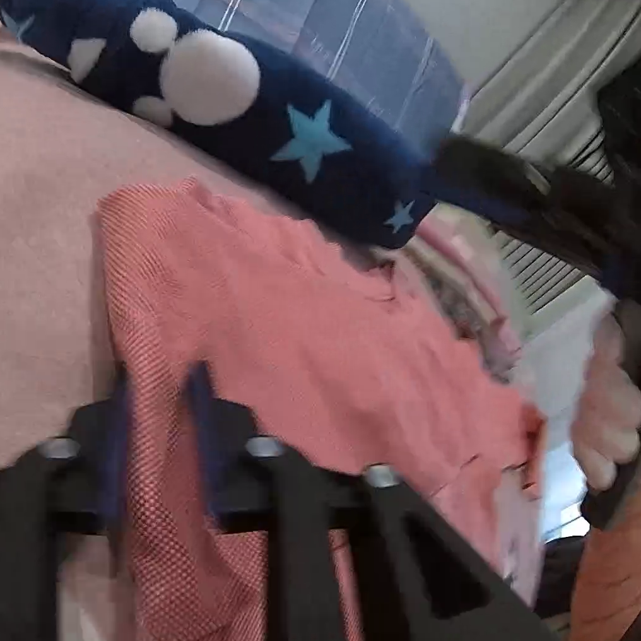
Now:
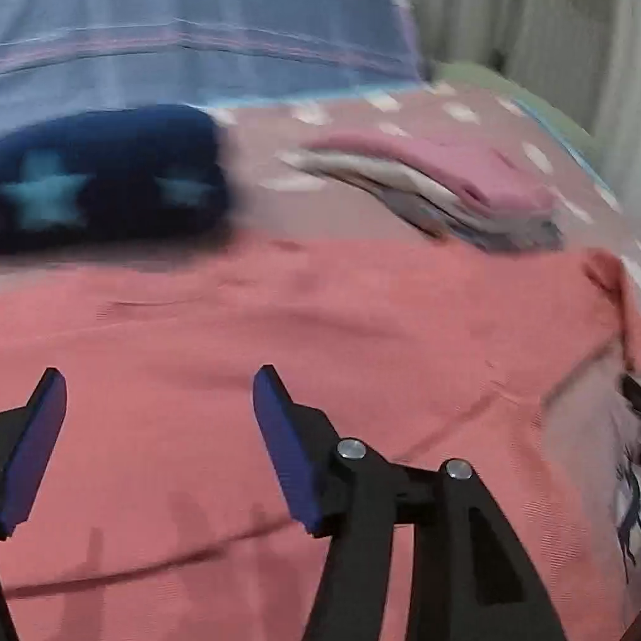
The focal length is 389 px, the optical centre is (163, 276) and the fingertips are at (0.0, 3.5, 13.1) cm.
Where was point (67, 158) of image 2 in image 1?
[335, 117]
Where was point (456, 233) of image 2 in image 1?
[477, 343]
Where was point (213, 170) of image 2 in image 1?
[419, 214]
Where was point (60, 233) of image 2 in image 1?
[281, 172]
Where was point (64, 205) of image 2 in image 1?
[314, 154]
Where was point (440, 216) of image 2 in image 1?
[478, 327]
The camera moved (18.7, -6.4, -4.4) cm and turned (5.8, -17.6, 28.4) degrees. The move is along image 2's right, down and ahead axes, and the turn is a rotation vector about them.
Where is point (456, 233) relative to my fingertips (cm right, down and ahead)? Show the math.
In image 1: (477, 343)
Lens distortion: too large to triangulate
Estimated depth ≈ 24.3 cm
Right of the camera ≈ 23.3 cm
Down from the camera ≈ -3.4 cm
Offset = (right, down, depth) − fingertips = (23.3, -3.4, 24.3) − (0.0, 3.5, 13.1) = (23.3, -6.9, 11.2) cm
Between the fingers? no
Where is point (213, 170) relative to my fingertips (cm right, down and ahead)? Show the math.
In image 1: (419, 214)
Lens distortion: too large to triangulate
Estimated depth ≈ 23.5 cm
Right of the camera ≈ 3.1 cm
Down from the camera ≈ -6.6 cm
Offset = (right, down, depth) − fingertips = (3.1, -6.6, 23.5) − (0.0, 3.5, 13.1) = (3.1, -10.1, 10.4) cm
Between the fingers? no
